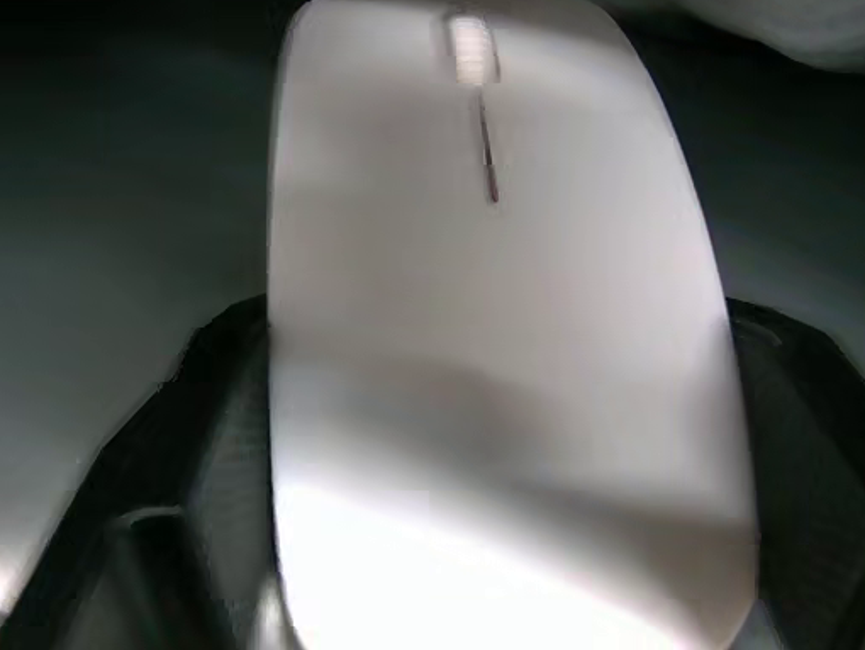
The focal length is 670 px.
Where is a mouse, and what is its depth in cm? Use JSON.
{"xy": [509, 445], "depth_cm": 7.4}
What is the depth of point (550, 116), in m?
0.097
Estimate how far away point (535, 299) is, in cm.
8.2
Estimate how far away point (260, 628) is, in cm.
7.1
